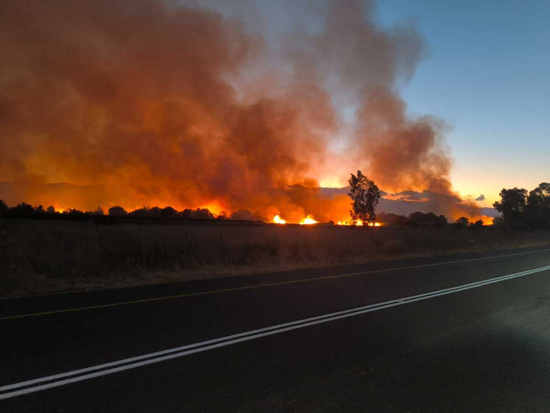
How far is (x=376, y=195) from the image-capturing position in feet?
166

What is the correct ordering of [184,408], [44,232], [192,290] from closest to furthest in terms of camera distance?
1. [184,408]
2. [192,290]
3. [44,232]

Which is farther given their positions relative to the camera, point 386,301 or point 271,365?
point 386,301

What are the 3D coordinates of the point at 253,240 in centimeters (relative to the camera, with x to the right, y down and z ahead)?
(-122, 193, 2094)

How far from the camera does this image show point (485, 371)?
14.0 feet

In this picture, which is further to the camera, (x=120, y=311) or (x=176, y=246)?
(x=176, y=246)

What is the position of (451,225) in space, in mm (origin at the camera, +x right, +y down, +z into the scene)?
(30670, 3302, 63375)

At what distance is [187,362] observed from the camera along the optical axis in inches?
175

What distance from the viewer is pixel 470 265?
52.2 feet

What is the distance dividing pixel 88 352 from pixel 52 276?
854cm

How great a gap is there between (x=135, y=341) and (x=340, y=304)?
4257 mm

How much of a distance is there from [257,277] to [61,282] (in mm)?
6157

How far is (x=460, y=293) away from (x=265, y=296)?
16.0 feet

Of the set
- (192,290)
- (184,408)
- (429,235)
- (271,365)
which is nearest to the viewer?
(184,408)

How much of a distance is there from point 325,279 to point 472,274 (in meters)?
5.41

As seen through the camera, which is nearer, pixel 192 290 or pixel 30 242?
pixel 192 290

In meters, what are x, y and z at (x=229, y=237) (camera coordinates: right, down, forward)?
(-2.76, 1.84, 22.06)

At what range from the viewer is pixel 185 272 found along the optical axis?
13977 mm

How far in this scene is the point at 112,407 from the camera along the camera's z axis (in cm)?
336

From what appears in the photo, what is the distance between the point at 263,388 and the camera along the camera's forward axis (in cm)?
373

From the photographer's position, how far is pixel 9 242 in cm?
1343

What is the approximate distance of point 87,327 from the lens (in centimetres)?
612

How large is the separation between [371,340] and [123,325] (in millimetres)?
4119
